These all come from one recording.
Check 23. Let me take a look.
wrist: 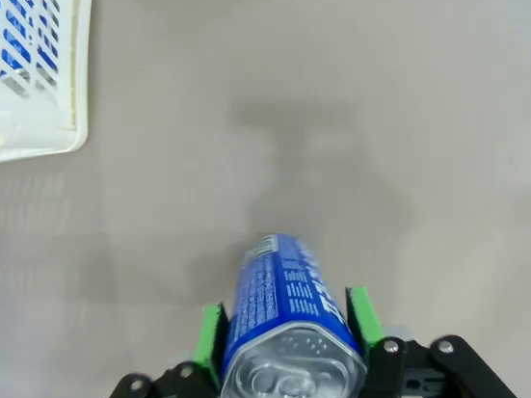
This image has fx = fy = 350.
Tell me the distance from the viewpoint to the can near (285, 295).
About 12.7 cm.

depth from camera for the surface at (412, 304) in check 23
About 25.2 cm.

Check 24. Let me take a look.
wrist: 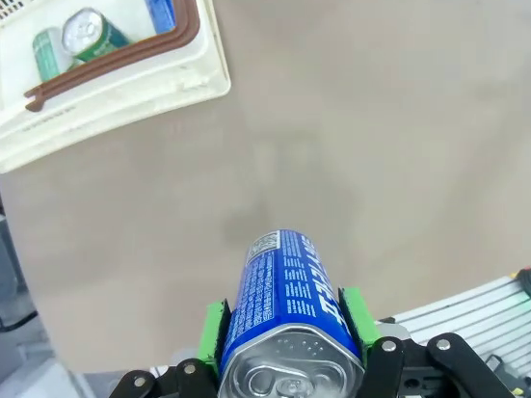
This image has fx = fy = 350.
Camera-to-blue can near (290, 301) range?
About 12.3 cm.

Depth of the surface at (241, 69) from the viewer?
About 42.0 cm.

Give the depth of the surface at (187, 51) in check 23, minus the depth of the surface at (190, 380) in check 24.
11.8 cm.

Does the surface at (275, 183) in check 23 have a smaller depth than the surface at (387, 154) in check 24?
Yes.

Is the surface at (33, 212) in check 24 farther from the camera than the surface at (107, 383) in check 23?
Yes.

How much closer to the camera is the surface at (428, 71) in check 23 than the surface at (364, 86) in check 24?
19.9 cm.

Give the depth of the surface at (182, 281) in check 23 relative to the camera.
About 23.2 cm.

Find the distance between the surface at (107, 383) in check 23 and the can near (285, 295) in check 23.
About 20.5 cm.

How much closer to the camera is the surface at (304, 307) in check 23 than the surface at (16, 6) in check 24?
25.3 cm.

